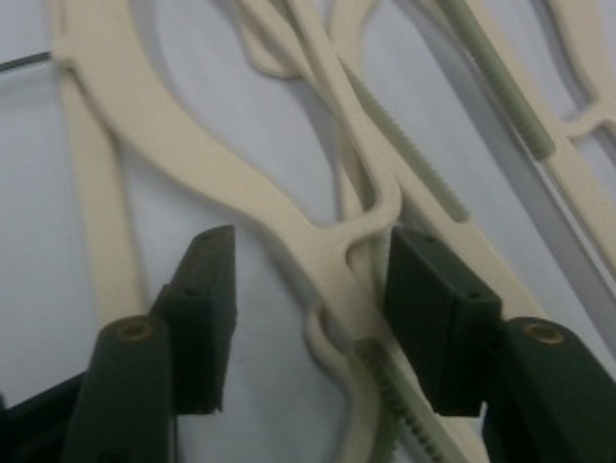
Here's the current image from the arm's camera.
Prompt: How far is the surface at 525,187 from where the picture was taken? Use a full sentence.
Response: The range from the camera to the surface at 525,187 is 12.3cm.

Prompt: Relative to the camera, is the surface at 422,310 nearer than the surface at 350,214? True or false?
Response: True

Prompt: What's the straight distance from the surface at 525,187 over to the surface at 364,162? Use a full sentence.
Response: The 3D distance between the surface at 525,187 and the surface at 364,162 comes to 4.9cm.

Prompt: The surface at 364,162 — depth? Use a full sentence.
Response: From the viewpoint of this photo, the surface at 364,162 is 10.8cm away.

Prompt: What's the camera depth reading for the surface at 228,228? Use a full sentence.
Response: Relative to the camera, the surface at 228,228 sits at a depth of 9.3cm.

